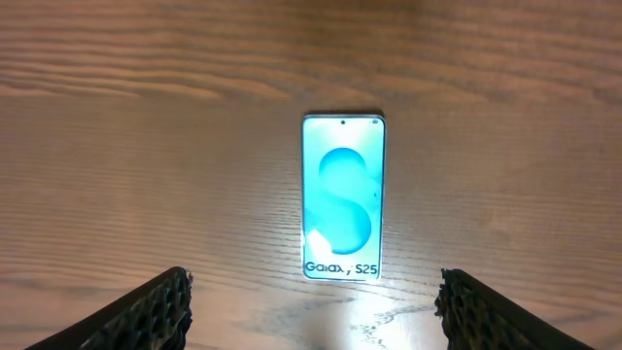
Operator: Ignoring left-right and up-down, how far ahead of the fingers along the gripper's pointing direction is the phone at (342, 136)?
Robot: ~6.9 inches.
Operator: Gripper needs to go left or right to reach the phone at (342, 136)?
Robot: Right.
